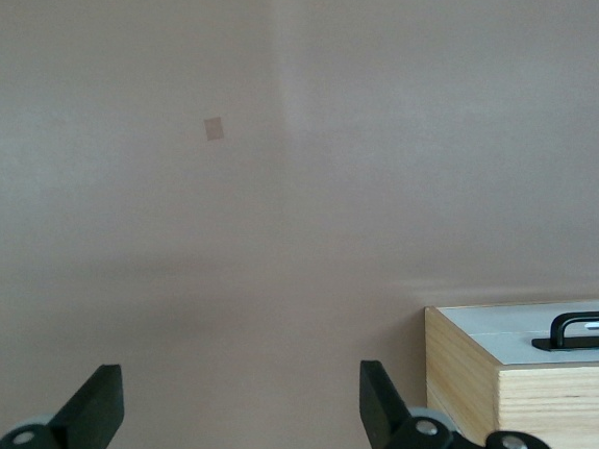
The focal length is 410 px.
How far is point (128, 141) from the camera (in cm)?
57.5
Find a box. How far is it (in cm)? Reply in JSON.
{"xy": [491, 380], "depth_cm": 39.3}
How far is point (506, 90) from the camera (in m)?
0.552
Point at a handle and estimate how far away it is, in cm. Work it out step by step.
Location: (558, 343)
Endpoints: (564, 313), (566, 350)
Span in the image = sqrt((566 - 564)^2 + (350 - 313)^2) = 37 px
Actual span ≈ 3.7 cm
Distance = focal length * actual span / span in the image = 410 * 3.7 / 37 = 41.0 cm
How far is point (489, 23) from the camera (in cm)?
54.5
